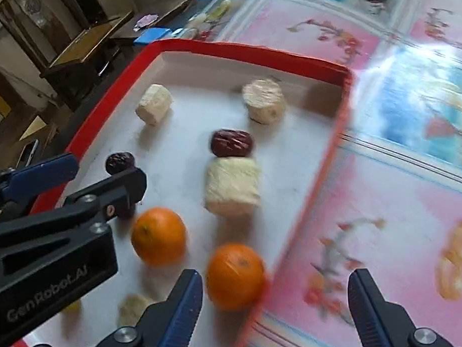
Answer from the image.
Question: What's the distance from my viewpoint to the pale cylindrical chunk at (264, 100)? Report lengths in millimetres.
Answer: 215

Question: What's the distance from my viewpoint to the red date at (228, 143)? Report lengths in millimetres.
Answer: 205

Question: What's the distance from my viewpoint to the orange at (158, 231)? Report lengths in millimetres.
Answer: 169

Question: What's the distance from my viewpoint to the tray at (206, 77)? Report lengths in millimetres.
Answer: 261

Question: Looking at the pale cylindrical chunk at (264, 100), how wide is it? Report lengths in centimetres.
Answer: 2.8

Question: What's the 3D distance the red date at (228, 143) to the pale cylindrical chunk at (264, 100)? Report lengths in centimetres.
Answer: 4.3

